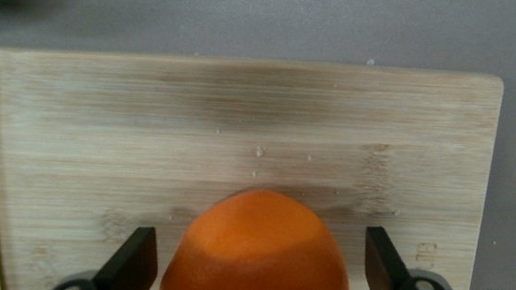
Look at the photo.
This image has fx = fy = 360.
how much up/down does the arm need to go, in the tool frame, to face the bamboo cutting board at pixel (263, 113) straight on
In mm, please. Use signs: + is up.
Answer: +55
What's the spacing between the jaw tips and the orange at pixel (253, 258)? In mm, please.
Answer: 39
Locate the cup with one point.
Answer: No cup in view
